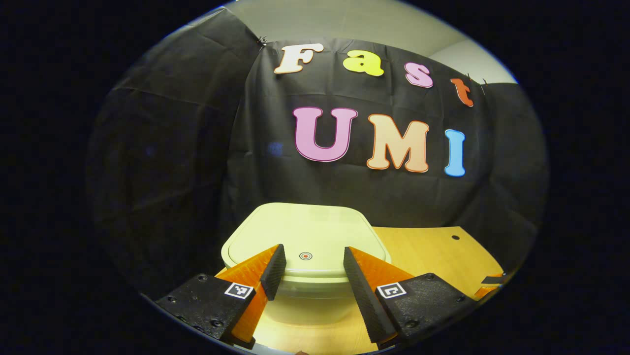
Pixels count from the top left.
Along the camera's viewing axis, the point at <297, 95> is 665 mm out.
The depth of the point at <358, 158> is 675 mm.
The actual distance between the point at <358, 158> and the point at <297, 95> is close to 458 mm.
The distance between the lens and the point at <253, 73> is 677 mm.
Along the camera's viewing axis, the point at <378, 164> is 667 mm out.
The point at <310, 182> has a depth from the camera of 726 mm.
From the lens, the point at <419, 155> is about 627 mm away.
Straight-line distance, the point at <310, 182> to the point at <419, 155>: 558 mm.
